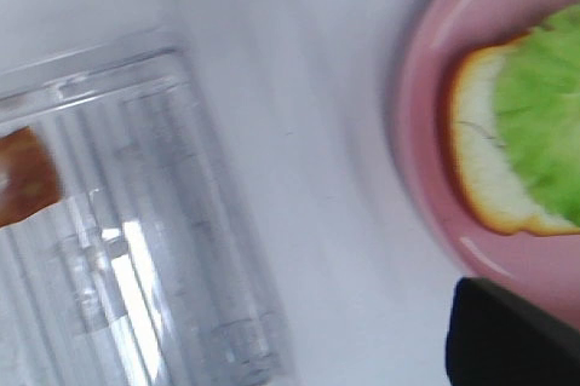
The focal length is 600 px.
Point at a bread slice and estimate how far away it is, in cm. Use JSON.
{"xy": [494, 193], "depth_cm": 29.7}
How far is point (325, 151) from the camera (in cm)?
31.9
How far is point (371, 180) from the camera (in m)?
0.321
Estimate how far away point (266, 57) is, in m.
0.316
